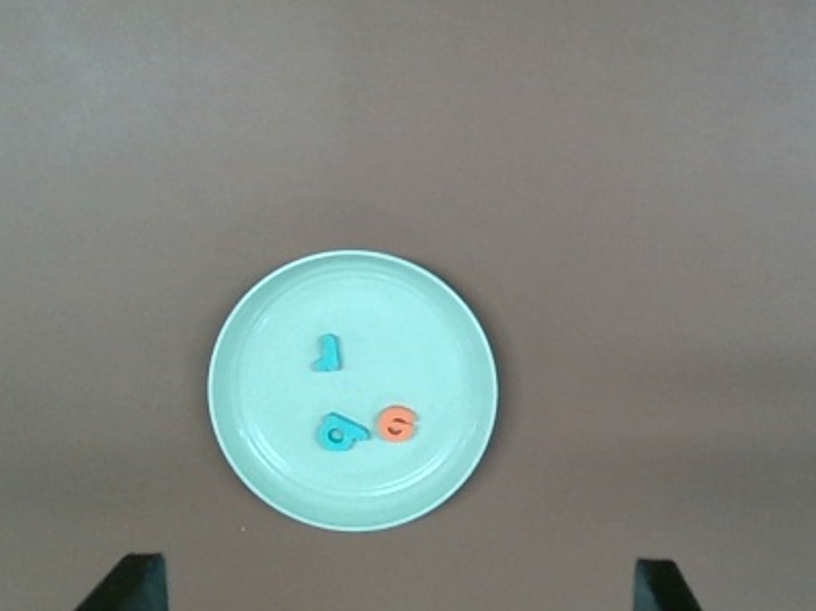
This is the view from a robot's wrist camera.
From the end effector fingertips to the round pale mint-green plate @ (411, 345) it is 39.9 centimetres.
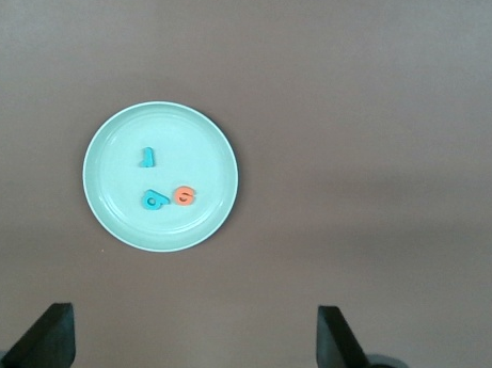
From the end effector fingertips to the round pale mint-green plate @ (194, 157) it is 39.0 centimetres.
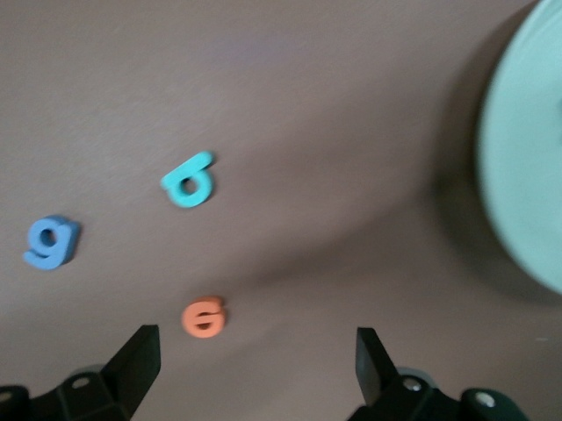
From the end effector fingertips to the round pale mint-green plate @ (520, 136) it is 18.3 centimetres.
